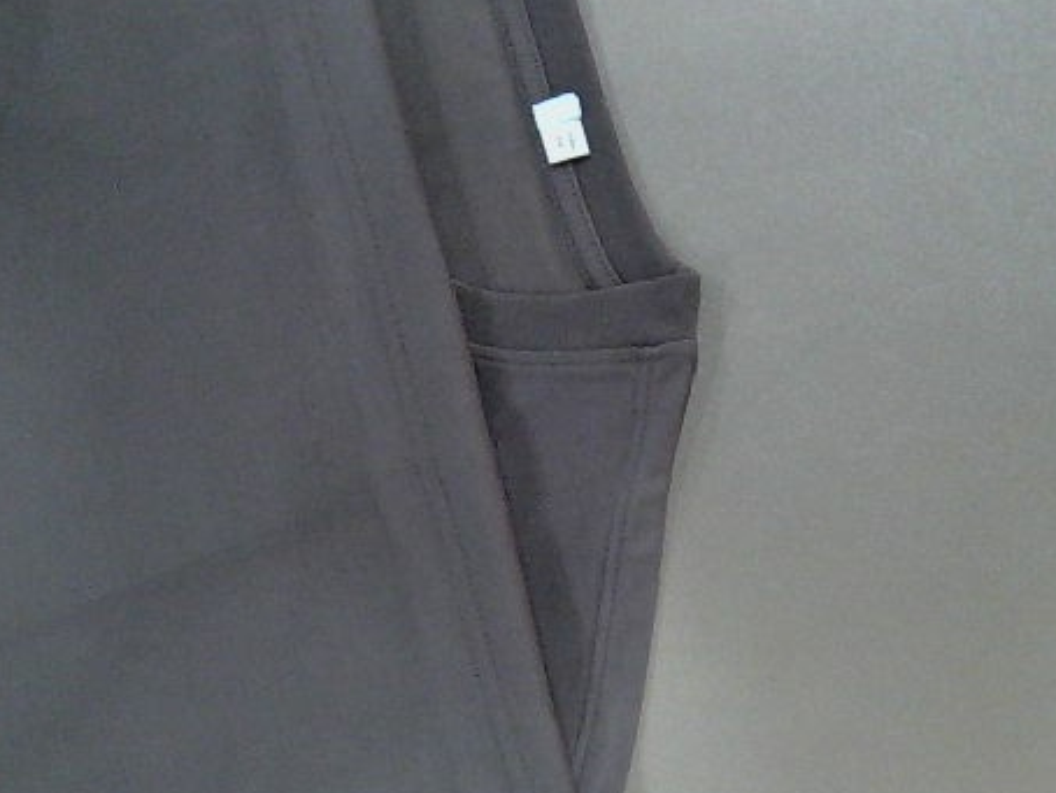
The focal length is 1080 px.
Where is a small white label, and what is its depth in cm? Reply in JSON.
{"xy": [559, 115], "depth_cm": 30.5}
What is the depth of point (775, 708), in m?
0.284
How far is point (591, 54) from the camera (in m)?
0.306
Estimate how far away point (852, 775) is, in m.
0.277
